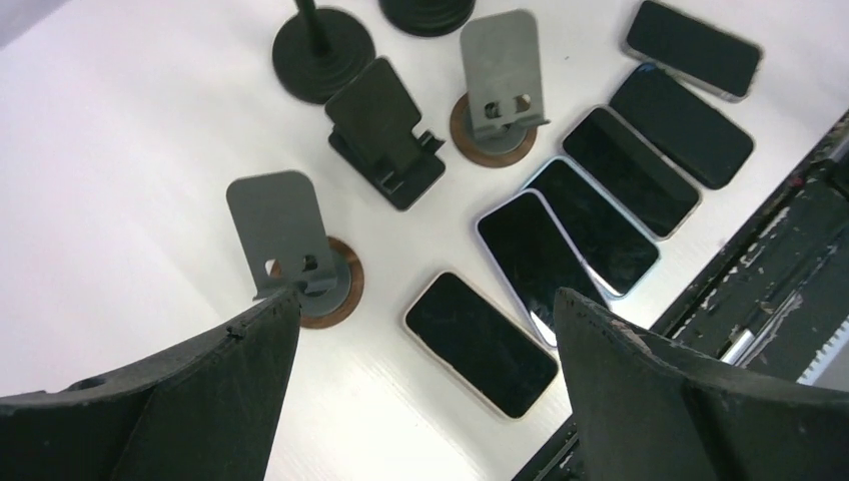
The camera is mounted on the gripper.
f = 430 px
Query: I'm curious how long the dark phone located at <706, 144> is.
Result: Approximately 6.0 in
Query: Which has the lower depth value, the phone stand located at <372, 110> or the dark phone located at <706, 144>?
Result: The phone stand
